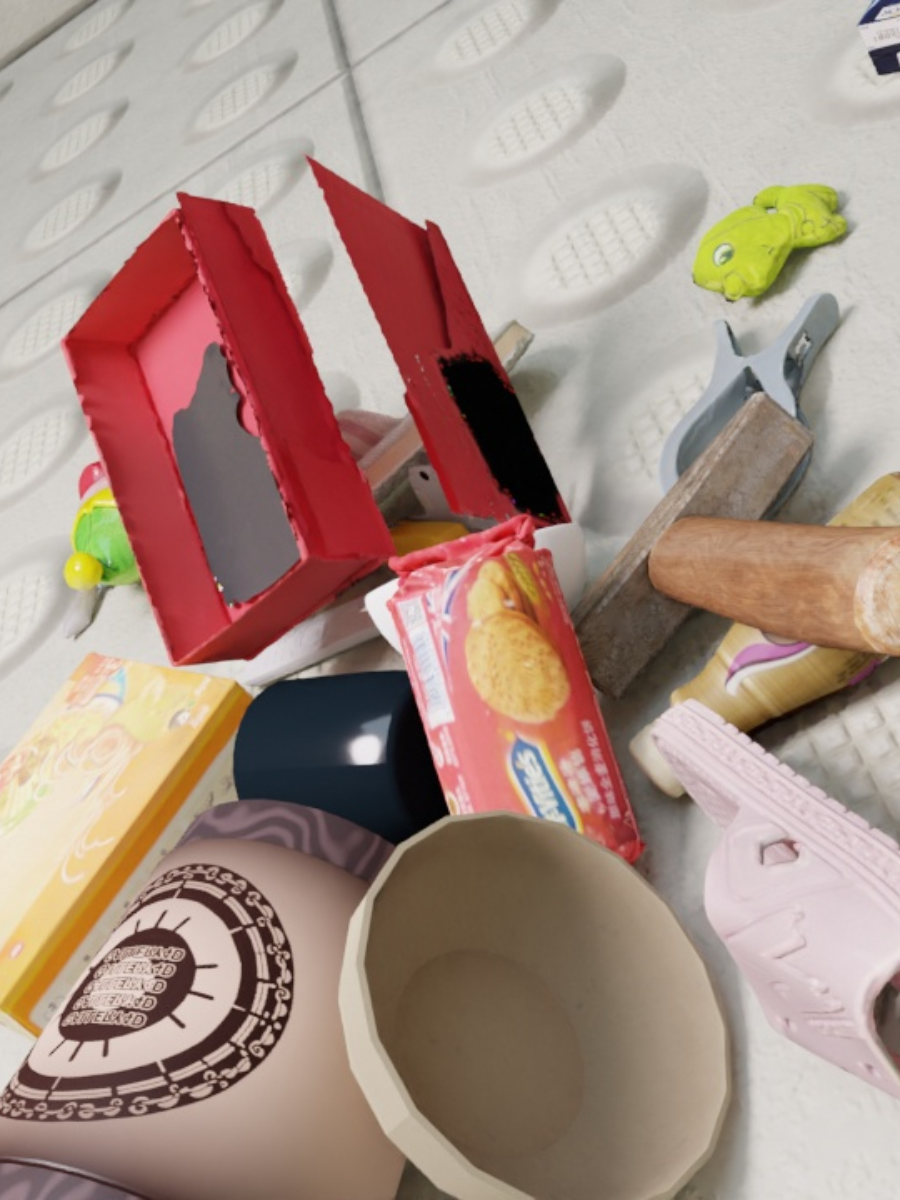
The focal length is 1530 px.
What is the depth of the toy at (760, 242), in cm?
89.7
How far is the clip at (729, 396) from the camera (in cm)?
79.2
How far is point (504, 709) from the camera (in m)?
0.618
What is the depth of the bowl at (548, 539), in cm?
76.2
